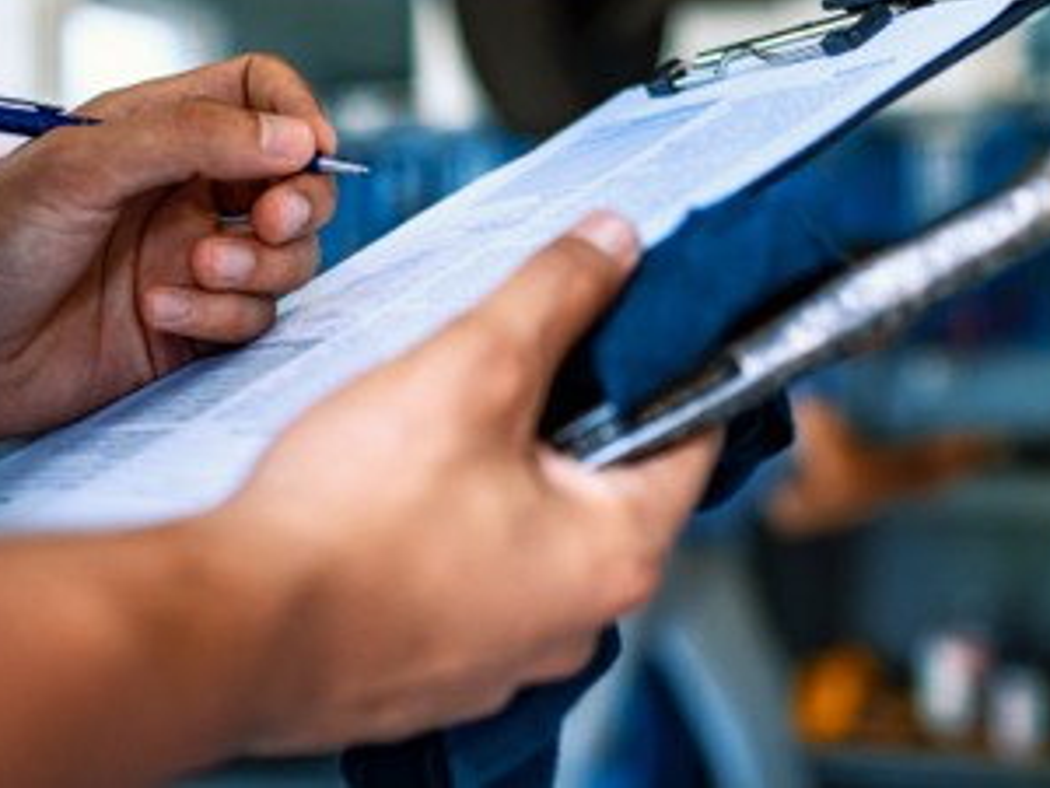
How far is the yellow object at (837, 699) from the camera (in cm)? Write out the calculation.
Endpoints: (837, 643), (837, 742)
True span ≈ 33.0 cm
Apparent span = 742 - 643 = 99 px
Focal length ≈ 1910 px
Distance = focal length * true span / apparent span = 1910 * 33.0 / 99 = 636.7 cm
